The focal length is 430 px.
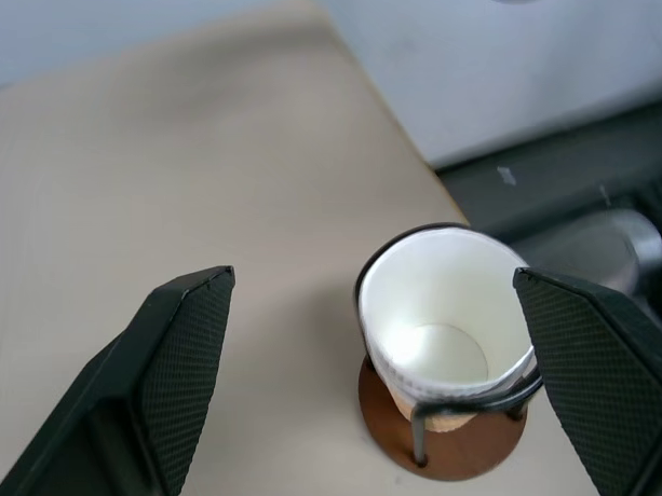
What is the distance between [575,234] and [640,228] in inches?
2.54

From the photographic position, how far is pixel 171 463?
0.225 ft

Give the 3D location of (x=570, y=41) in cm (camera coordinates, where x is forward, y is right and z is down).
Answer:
(88.3, 50.1, -43.3)

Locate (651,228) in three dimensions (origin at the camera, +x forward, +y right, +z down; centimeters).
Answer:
(41.3, 31.3, -2.0)

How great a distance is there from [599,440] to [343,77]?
1.501ft

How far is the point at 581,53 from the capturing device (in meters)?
0.913

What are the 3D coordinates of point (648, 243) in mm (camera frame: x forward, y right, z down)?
(395, 297, -5)

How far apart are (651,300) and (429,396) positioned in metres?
0.322

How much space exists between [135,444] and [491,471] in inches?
9.65

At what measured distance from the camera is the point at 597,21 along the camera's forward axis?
0.866 metres

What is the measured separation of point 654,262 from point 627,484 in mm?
412

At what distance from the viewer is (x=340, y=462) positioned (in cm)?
25.9

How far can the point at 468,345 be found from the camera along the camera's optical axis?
278 millimetres

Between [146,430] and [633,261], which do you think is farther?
[633,261]

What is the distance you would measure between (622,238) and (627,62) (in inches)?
31.08

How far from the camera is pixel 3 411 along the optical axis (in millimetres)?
306

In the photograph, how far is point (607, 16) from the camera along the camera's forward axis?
2.840ft

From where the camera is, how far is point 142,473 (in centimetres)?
6.4

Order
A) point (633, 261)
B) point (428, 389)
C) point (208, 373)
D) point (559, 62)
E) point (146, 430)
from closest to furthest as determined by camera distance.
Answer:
point (146, 430)
point (208, 373)
point (428, 389)
point (633, 261)
point (559, 62)

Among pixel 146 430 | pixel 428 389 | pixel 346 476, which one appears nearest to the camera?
pixel 146 430

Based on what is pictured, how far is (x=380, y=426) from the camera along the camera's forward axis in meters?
0.264

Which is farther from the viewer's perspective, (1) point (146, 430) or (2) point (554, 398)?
(2) point (554, 398)

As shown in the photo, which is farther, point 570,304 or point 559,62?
point 559,62
